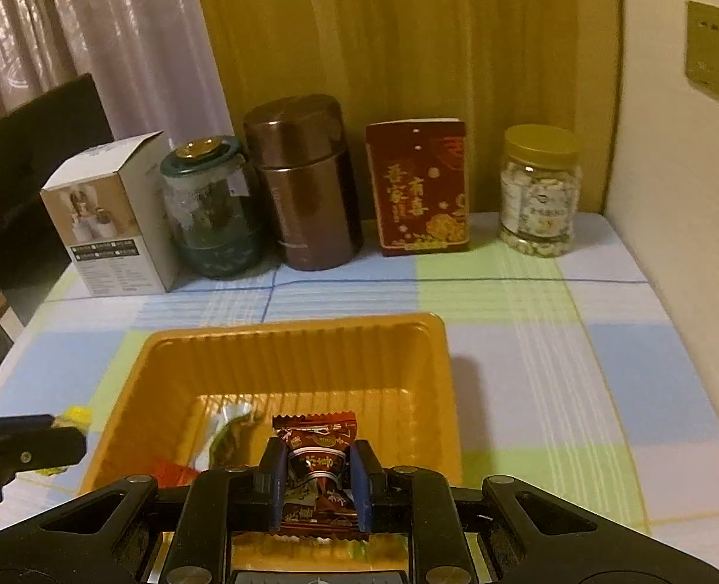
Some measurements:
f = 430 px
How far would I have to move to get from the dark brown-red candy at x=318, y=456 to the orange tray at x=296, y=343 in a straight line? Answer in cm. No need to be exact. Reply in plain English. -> Approximately 24 cm.
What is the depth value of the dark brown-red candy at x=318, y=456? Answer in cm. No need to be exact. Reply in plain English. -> The depth is 13 cm.
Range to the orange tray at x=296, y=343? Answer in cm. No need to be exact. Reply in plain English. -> It's roughly 37 cm from the lens.
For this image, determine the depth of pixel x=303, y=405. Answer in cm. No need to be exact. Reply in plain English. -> Roughly 38 cm from the viewpoint.
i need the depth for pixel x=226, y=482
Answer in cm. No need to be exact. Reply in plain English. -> 8 cm.
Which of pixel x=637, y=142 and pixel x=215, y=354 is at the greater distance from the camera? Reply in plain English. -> The more distant is pixel x=637, y=142.
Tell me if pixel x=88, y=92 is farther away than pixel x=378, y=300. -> yes
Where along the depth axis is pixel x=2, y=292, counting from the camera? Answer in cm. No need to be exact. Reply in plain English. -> Its depth is about 80 cm.
